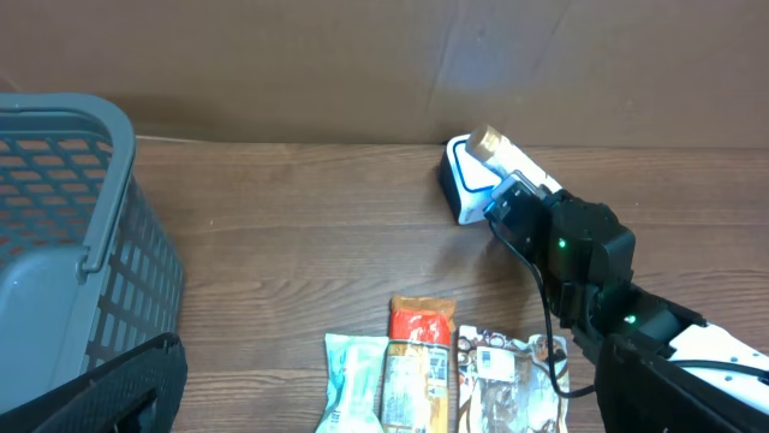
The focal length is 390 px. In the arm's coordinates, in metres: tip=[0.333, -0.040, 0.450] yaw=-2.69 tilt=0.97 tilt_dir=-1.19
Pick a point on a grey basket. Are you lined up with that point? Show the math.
Grey basket: pixel (91, 276)
Spot straight below the gripper: (342, 420)
Gap right in the picture ≈ -0.205 m
Gap up in the picture ≈ 0.087 m
Picture right, in the arm's axes = (cos(yaw), sin(yaw)) = (cos(-2.69), sin(-2.69)) = (-0.900, -0.436)
Picture up, in the arm's axes = (-sin(yaw), cos(yaw)) = (0.436, -0.900)
Move = gap right × picture right + gap up × picture up = -0.205 × (-0.900, -0.436) + 0.087 × (0.436, -0.900) = (0.222, 0.011) m
Goal = tip + move = (0.333, -0.040) + (0.222, 0.011) = (0.555, -0.029) m
Length of the move = √(0.222² + 0.011²) = 0.222 m
Lined up (within 0.02 m)? 0.222 ≥ 0.02, so no
